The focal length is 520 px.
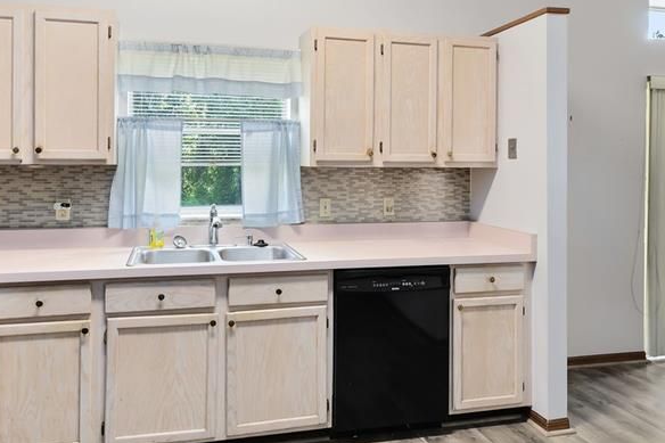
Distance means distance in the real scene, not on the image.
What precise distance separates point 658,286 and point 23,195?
430 centimetres

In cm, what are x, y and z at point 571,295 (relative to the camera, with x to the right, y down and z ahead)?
(167, 50, 389)

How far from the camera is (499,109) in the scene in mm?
3230

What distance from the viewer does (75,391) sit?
237 centimetres

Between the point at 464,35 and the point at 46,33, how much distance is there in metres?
2.45

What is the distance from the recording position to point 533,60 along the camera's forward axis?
9.50 ft

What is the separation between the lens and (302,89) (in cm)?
306

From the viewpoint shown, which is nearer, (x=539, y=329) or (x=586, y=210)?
(x=539, y=329)

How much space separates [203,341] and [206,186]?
39.4 inches

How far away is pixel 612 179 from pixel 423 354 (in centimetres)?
211

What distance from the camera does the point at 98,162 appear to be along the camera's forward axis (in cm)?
259

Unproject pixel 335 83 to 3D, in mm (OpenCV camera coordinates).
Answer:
(9, -803, 2933)

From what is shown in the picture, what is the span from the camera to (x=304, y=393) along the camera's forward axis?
2.70m

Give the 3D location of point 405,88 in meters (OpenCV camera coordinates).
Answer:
(0.43, -0.80, 3.05)

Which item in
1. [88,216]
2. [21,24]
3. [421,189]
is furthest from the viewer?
[421,189]

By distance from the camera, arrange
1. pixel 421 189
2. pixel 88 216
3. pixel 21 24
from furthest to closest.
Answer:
pixel 421 189, pixel 88 216, pixel 21 24

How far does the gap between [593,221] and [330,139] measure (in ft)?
7.03

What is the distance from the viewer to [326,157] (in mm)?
2974

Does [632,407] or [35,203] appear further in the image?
[632,407]

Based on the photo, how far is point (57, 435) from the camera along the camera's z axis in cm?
237

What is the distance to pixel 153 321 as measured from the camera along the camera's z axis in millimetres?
2428

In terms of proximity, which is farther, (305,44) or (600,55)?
(600,55)

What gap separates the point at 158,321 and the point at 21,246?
988 mm
